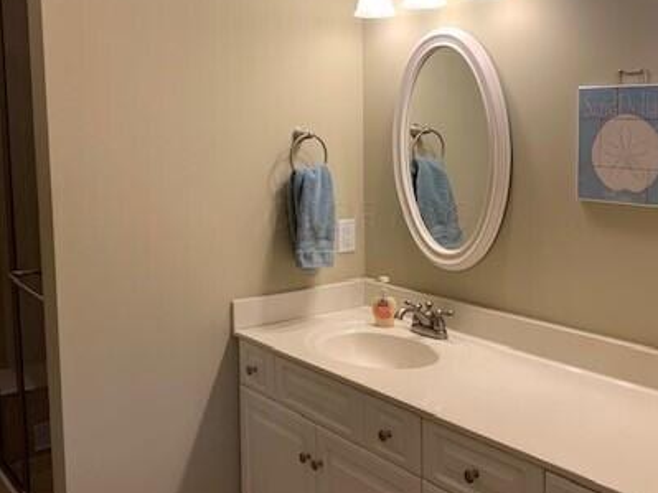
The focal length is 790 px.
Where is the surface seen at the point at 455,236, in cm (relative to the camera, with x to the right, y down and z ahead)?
(40, -3, 246)

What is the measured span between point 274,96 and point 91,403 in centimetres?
109

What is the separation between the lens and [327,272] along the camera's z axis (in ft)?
9.13

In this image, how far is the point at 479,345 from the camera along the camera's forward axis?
92.5 inches

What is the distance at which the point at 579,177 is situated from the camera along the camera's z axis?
6.72 ft

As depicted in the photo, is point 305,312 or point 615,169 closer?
point 615,169

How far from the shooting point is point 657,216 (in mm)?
1882

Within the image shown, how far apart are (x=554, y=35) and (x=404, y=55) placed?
2.05 ft

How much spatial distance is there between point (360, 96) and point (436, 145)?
1.34 feet

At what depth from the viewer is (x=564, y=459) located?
1534 mm

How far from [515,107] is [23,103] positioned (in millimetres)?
1666

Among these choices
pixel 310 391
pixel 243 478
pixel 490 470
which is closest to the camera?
pixel 490 470

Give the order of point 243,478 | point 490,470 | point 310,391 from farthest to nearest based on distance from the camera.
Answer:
point 243,478, point 310,391, point 490,470

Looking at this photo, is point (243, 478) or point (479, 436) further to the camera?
point (243, 478)

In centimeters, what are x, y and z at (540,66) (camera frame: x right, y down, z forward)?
(58, -49, 214)

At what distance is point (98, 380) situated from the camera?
237 cm

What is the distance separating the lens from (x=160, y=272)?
2.43 meters

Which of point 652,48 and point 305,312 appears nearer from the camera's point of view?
point 652,48

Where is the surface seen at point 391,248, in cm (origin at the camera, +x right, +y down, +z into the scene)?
(22, 1, 275)

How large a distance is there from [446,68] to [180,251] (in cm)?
99

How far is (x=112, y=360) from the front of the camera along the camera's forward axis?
7.83ft

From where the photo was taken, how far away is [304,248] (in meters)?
2.60

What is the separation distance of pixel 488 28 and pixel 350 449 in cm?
125
